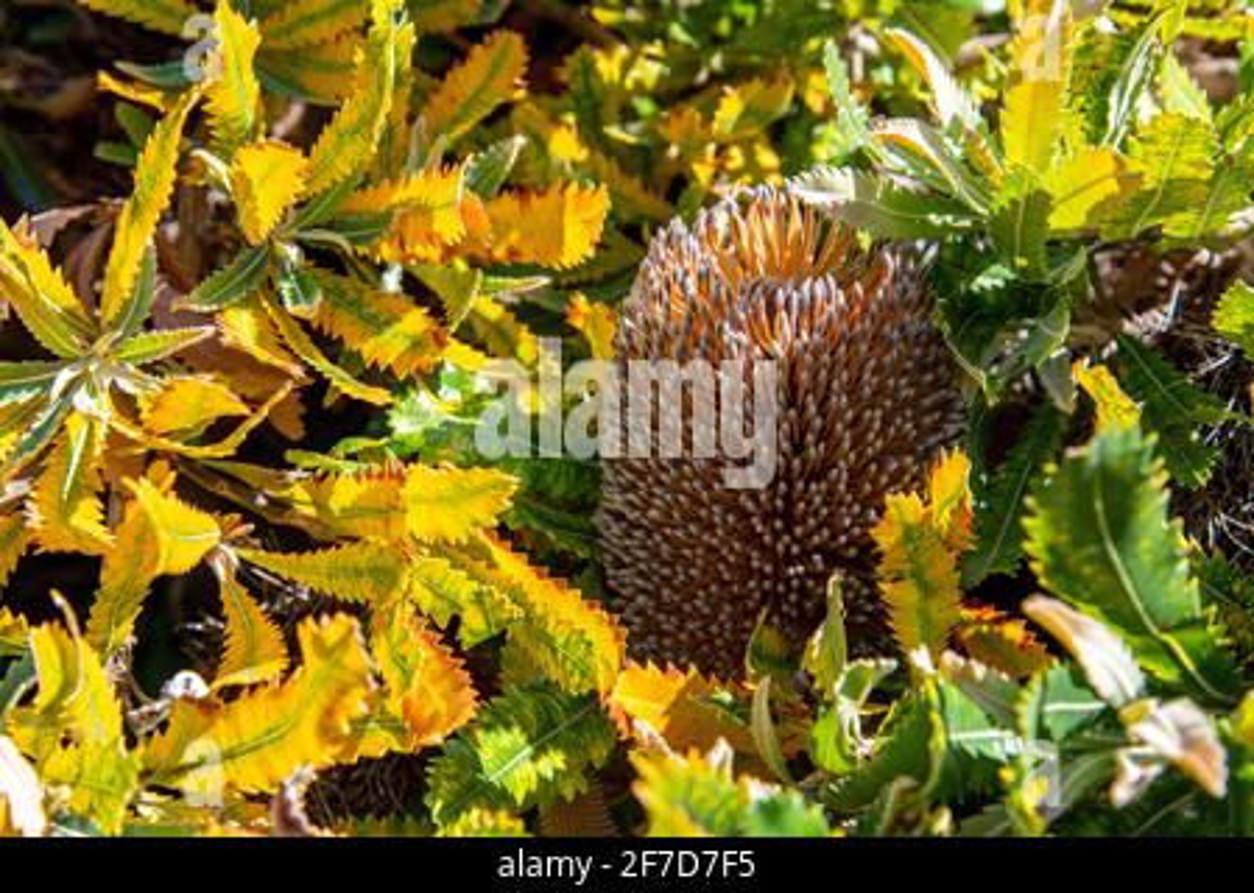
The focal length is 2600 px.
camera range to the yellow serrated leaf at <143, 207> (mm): 593
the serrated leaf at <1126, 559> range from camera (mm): 487
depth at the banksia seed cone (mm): 592
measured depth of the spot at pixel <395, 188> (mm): 618
